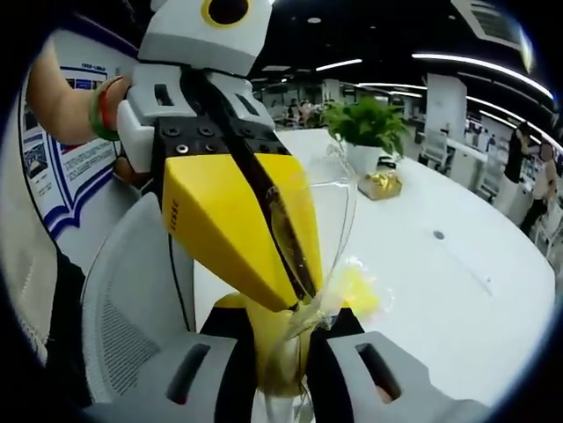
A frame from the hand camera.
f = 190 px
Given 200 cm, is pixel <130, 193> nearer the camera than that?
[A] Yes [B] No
A
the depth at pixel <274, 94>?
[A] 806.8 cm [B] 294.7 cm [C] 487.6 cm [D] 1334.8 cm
C
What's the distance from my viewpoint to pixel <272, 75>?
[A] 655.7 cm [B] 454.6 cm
B
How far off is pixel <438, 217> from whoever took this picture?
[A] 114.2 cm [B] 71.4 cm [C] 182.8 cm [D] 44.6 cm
D
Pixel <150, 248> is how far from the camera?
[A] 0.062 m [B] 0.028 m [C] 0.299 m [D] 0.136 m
C
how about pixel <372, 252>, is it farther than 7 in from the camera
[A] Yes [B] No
A
